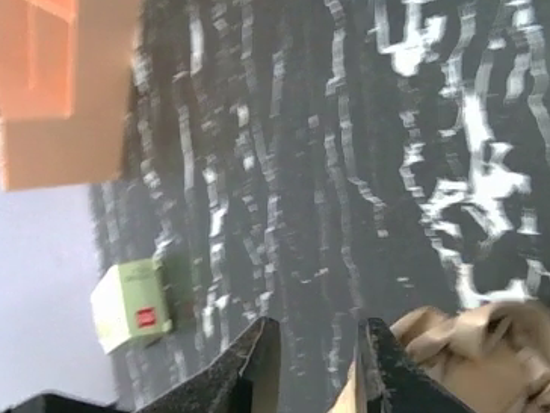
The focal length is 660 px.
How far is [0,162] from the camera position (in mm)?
542

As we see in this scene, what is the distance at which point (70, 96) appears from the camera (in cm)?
49.5

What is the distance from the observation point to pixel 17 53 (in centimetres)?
51.0

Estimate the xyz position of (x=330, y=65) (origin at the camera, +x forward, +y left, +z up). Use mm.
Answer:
(242, -21, 51)

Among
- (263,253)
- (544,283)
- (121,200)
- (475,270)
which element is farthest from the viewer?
(121,200)

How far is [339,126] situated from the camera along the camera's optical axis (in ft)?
0.789

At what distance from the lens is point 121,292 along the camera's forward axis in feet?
1.581

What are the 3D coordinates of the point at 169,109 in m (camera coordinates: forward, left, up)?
(0.423, 0.064, 0.059)

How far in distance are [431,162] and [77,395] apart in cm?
66.5

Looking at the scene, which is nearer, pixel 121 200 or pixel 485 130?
pixel 485 130

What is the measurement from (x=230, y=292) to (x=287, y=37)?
0.503ft

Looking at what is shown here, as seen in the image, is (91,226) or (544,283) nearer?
(544,283)

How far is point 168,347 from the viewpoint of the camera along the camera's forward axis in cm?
49.9

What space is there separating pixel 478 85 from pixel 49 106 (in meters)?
0.400

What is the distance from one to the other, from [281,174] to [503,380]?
6.40 inches

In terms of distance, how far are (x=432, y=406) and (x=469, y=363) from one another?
59mm

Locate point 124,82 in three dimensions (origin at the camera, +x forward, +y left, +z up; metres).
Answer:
(0.501, 0.108, 0.089)

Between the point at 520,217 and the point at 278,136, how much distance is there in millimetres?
142

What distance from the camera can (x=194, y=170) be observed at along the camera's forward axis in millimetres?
393

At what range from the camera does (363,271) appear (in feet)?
0.771

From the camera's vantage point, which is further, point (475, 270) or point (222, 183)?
point (222, 183)

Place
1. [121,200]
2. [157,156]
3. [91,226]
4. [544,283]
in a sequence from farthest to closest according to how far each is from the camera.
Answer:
[91,226], [121,200], [157,156], [544,283]

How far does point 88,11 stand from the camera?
1.453ft
